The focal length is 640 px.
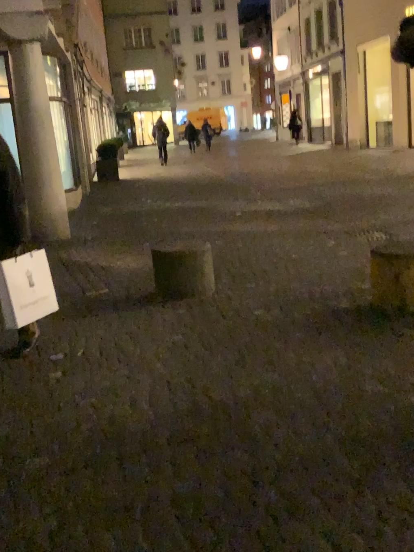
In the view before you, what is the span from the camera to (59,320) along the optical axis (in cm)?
475

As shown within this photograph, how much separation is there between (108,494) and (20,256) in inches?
78.9

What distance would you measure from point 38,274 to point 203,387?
4.72 feet

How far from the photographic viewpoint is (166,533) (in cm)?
209

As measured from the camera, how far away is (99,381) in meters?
3.46

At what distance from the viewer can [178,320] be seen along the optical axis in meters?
4.38

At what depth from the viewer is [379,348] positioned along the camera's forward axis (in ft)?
11.6

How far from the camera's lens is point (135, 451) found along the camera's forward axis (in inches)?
104

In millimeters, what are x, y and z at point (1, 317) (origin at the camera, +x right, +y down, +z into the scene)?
(-1267, 255, 4004)

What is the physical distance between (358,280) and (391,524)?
2951 millimetres

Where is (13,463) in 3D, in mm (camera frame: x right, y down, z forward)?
(-782, 759, 2660)

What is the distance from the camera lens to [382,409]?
2.80 metres

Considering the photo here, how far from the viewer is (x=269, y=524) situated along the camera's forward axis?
6.81 feet

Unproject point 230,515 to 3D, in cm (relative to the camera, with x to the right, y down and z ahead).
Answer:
(8, 78, 215)

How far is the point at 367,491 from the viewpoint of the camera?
7.24 feet
